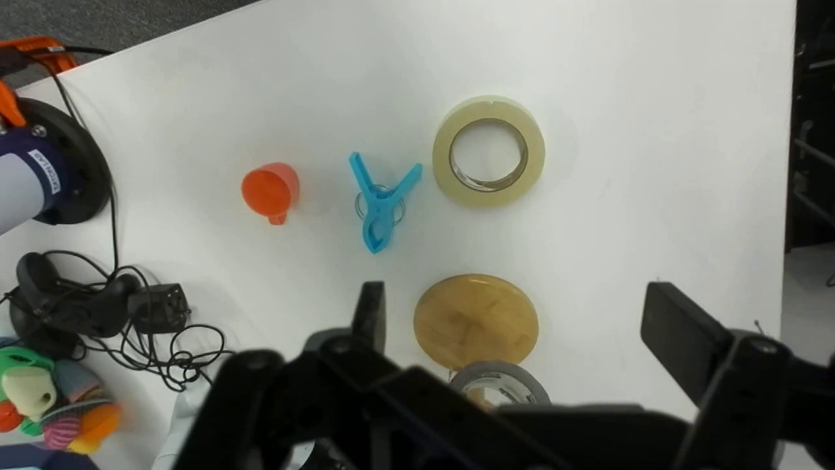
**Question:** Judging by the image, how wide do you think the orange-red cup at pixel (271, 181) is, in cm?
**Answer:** 5.9

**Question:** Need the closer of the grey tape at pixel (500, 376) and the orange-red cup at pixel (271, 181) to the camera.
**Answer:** grey tape

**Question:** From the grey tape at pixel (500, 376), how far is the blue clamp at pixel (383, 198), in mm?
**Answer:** 228

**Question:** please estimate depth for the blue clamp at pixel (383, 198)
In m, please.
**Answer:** 0.538

